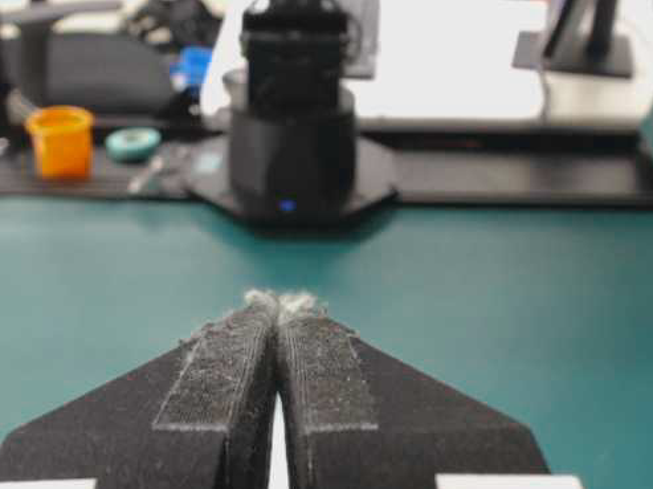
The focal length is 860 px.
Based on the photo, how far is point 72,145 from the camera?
0.865 meters

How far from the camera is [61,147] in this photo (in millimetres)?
863

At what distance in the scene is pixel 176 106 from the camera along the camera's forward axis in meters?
1.047

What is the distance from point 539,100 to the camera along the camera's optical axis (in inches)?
44.54

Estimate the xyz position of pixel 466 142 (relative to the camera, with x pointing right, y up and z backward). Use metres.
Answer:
(0.158, 0.115, -0.985)

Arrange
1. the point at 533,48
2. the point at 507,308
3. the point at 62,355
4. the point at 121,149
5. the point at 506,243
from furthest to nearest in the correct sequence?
the point at 533,48 > the point at 121,149 > the point at 506,243 > the point at 507,308 > the point at 62,355

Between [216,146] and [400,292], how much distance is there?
12.13 inches

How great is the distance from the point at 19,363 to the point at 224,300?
6.52 inches

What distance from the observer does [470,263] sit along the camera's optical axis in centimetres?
75.3

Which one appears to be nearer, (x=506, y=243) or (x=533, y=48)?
(x=506, y=243)

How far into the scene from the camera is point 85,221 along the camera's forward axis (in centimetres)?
79.2

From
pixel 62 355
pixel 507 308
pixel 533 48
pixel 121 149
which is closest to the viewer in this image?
pixel 62 355

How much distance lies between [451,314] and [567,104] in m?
0.547

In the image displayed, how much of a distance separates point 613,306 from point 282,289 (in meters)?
0.266

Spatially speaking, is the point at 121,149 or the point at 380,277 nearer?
the point at 380,277

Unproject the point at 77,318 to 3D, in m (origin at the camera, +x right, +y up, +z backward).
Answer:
(-0.191, -0.057, -0.652)

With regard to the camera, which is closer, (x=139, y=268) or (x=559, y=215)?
(x=139, y=268)

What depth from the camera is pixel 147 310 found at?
0.667 m

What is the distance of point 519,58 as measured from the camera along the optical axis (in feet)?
4.226

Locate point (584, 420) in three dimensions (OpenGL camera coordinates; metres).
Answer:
(0.171, -0.117, -0.572)

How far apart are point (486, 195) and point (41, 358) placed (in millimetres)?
456

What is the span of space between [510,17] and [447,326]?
973mm

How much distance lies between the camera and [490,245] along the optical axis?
781mm
